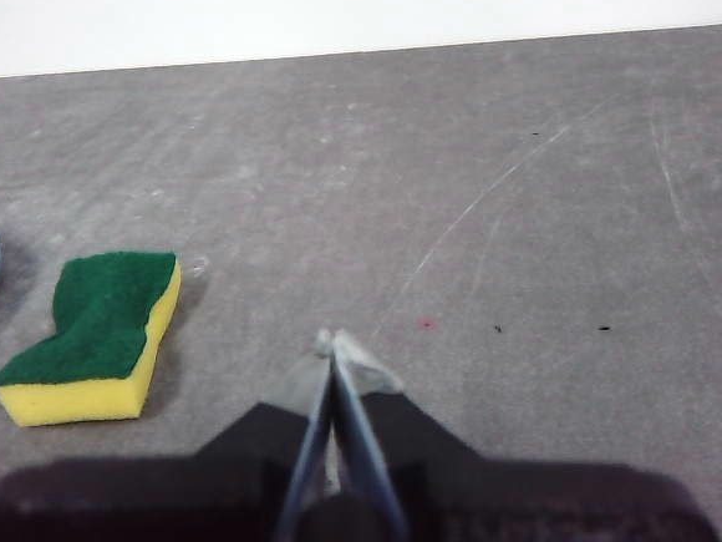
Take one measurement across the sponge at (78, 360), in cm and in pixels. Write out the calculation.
Physical size ≈ 9.9 cm
Edge pixels: (59, 422), (113, 252)
Size in the image = sqrt((113 - 59)^2 + (422 - 252)^2) = 178 px
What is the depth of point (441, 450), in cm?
8.2
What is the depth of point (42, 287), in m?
0.378
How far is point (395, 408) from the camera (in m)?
0.095
